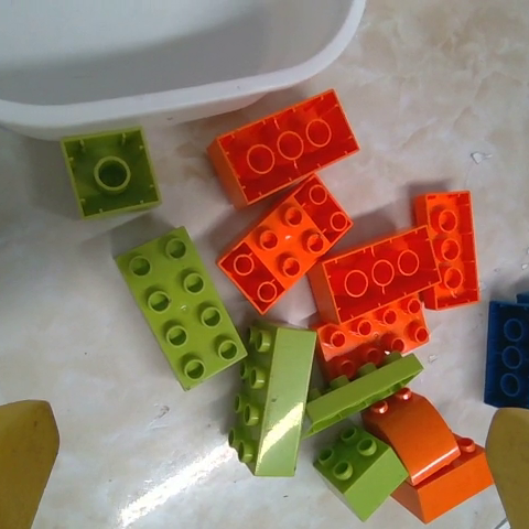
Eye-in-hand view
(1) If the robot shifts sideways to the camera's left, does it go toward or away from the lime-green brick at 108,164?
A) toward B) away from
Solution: A
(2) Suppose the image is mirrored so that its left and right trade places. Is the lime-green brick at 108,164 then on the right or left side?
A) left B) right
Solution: B
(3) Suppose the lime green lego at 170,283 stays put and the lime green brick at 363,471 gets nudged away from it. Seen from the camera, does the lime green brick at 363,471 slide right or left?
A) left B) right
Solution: B
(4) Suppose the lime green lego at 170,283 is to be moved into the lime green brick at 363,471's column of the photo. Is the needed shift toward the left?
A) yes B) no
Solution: B
